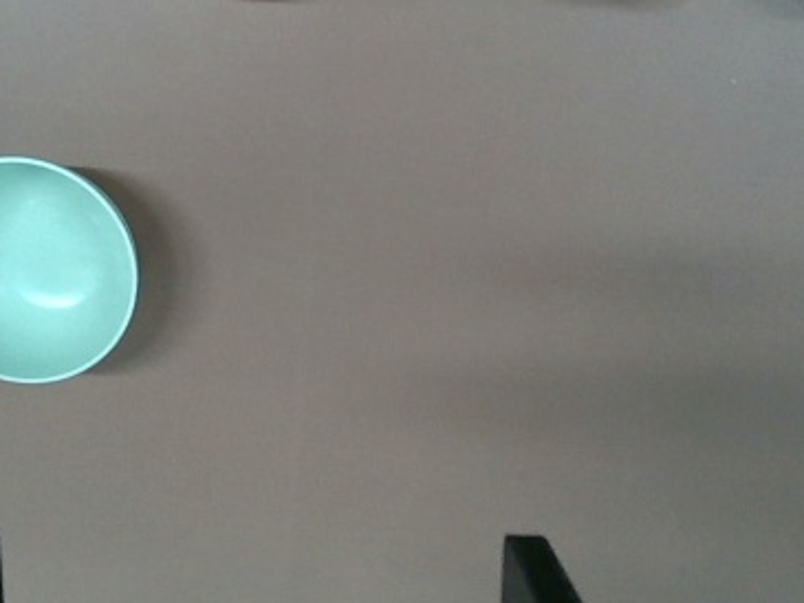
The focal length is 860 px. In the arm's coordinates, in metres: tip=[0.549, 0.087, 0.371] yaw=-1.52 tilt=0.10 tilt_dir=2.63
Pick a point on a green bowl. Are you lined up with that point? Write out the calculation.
Green bowl: pixel (18, 260)
Where the gripper would land: (323, 221)
Error right in the picture ≈ -0.193 m
Error up in the picture ≈ -0.024 m
Picture right, in the arm's axes = (cos(yaw), sin(yaw)) = (cos(-1.52), sin(-1.52)) = (0.051, -0.999)
Picture up, in the arm's axes = (-sin(yaw), cos(yaw)) = (0.999, 0.051)
Move = error right × picture right + error up × picture up = -0.193 × (0.051, -0.999) + (-0.024) × (0.999, 0.051) = (-0.034, 0.192) m
Goal = tip + move = (0.549, 0.087) + (-0.034, 0.192) = (0.515, 0.279) m
Length of the move = √((-0.034)² + 0.192²) = 0.195 m
Lined up (within 0.02 m)? 0.195 ≥ 0.02, so no
